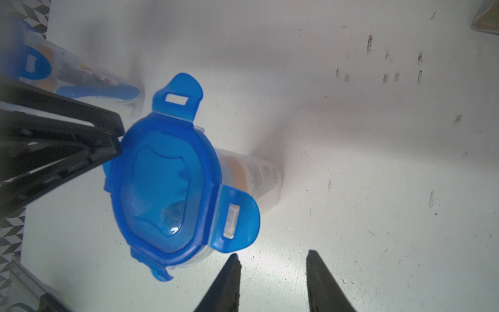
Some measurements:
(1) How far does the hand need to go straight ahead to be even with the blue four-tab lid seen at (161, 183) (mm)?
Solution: approximately 28 mm
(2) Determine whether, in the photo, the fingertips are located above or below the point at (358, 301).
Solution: above
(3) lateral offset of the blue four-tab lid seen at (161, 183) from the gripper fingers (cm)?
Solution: left: 6.4 cm
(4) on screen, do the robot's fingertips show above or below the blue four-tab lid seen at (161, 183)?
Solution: below
